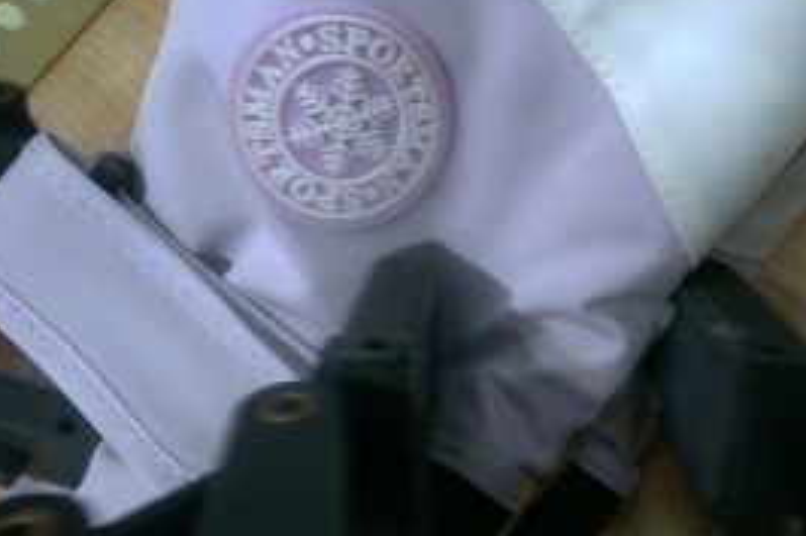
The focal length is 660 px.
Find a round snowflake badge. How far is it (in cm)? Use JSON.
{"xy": [343, 116], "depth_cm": 9.4}
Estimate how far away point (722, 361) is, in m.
0.075
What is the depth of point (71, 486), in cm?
10.0
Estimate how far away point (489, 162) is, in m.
0.095
